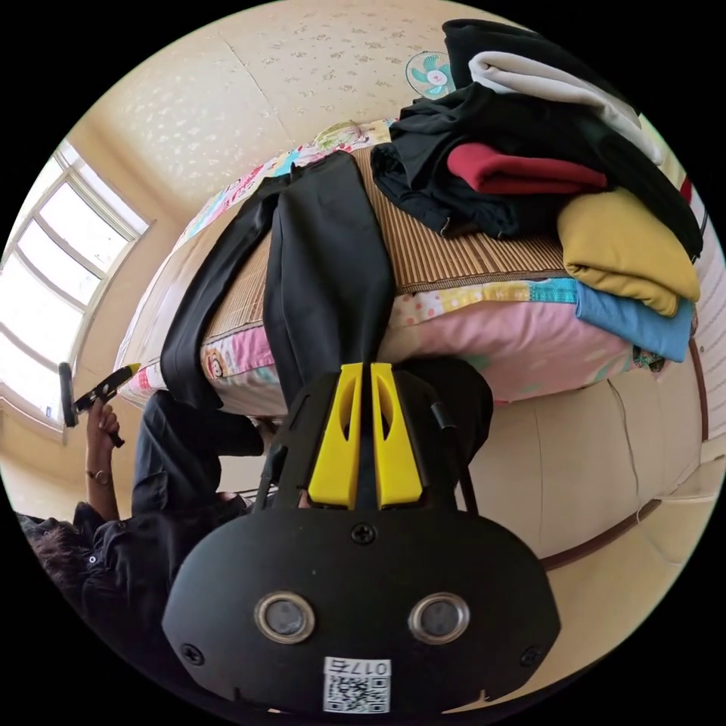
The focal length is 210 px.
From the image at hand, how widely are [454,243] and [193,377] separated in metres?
0.523

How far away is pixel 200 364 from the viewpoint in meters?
0.347

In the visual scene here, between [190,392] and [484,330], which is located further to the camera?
[190,392]

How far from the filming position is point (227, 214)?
68.6 centimetres

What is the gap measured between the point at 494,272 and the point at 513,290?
3.8cm

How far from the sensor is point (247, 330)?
308 millimetres

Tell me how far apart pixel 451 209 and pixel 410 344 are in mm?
226

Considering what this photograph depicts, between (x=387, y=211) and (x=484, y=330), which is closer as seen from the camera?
(x=484, y=330)

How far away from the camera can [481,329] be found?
230 mm

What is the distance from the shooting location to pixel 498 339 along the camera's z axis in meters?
0.234

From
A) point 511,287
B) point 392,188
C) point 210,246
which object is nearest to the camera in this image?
point 511,287

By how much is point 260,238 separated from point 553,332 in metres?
0.601

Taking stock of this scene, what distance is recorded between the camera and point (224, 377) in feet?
1.120

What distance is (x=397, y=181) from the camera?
316mm

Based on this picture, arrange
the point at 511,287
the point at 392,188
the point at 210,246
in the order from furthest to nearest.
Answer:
the point at 210,246 > the point at 392,188 > the point at 511,287

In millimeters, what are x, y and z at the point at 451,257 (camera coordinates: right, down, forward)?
(116, -152, 251)

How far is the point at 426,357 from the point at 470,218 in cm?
22.7

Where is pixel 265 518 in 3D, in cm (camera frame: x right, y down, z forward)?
(-2.8, 4.1, 4.8)

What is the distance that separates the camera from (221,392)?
376 millimetres

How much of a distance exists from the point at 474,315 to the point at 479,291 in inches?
1.13

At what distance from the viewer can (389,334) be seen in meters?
0.255

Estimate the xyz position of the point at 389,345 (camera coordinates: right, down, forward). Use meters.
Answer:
(0.030, -0.030, 0.259)

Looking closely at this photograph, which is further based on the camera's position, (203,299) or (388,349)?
(203,299)
